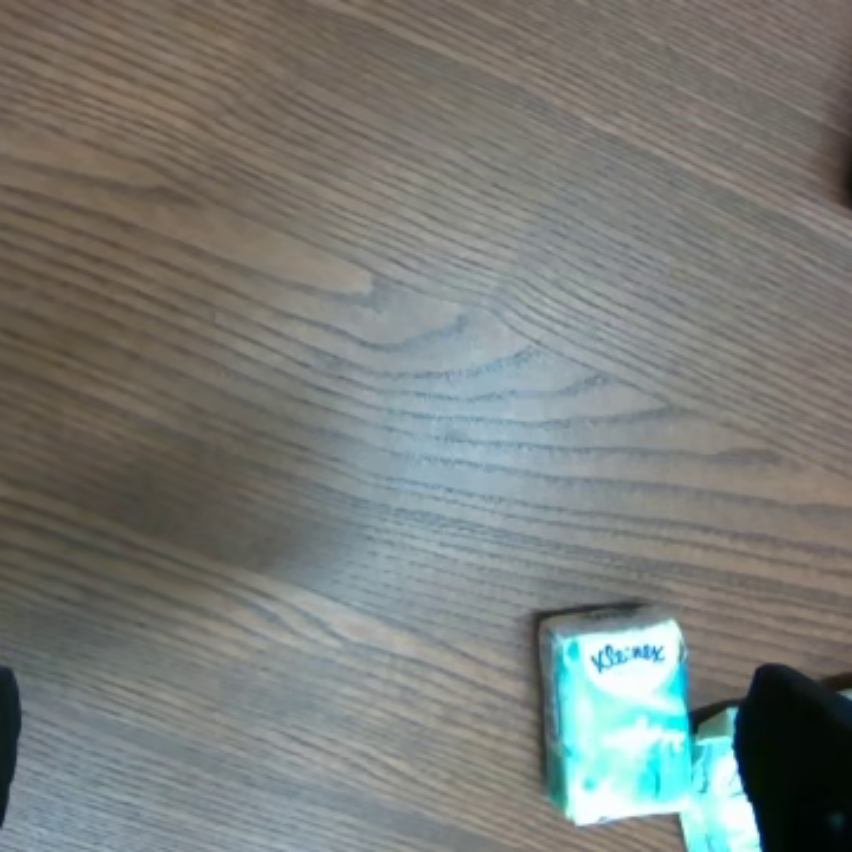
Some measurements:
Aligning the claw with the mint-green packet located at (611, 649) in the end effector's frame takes 90 millimeters to the right and 127 millimeters down.
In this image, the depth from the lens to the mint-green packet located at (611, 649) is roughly 285 millimeters.
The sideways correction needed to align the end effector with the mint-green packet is 90 millimeters to the right.
